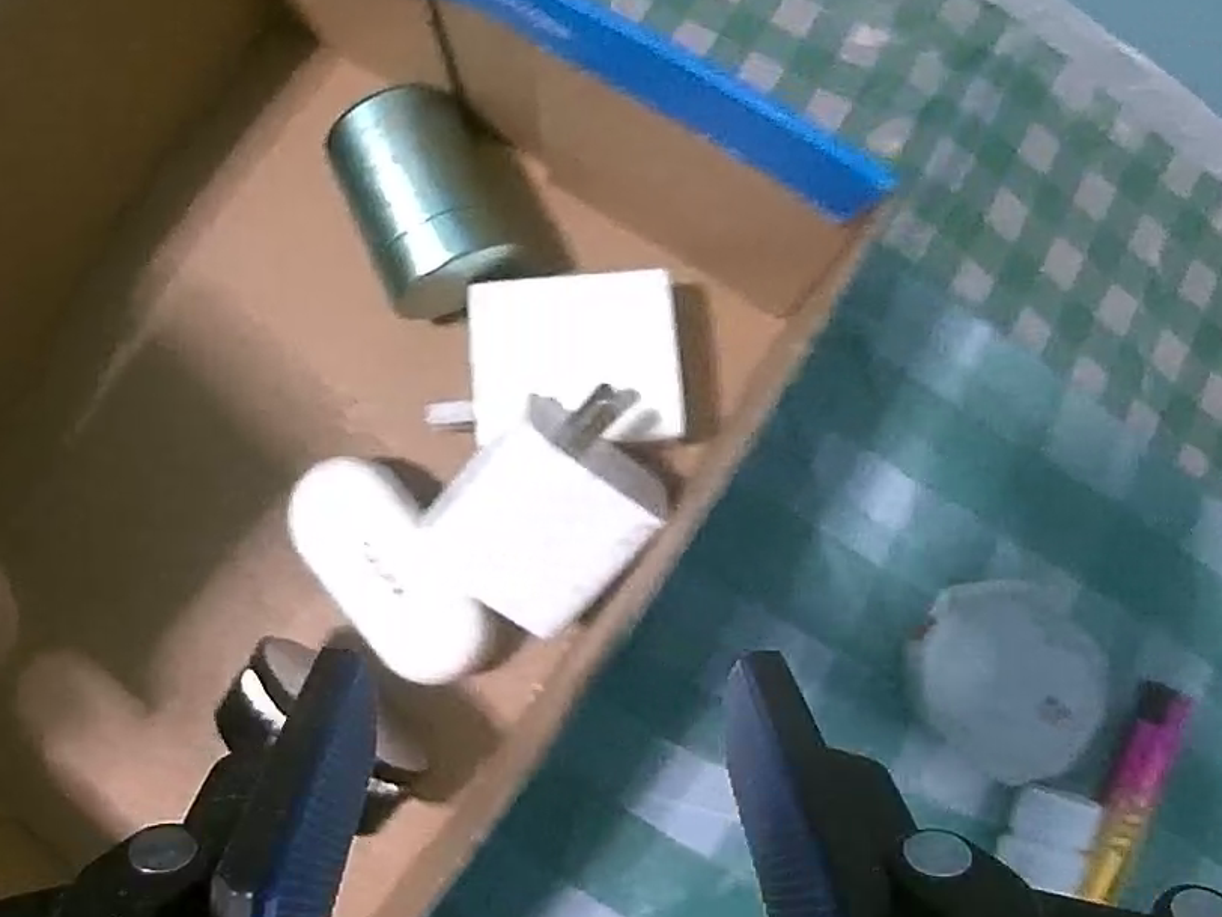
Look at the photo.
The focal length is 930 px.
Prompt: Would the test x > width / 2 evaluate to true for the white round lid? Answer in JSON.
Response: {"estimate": "yes"}

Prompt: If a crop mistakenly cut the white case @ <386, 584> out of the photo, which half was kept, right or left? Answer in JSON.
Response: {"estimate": "right"}

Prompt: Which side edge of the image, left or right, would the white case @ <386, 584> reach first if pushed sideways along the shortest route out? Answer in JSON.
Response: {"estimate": "left"}

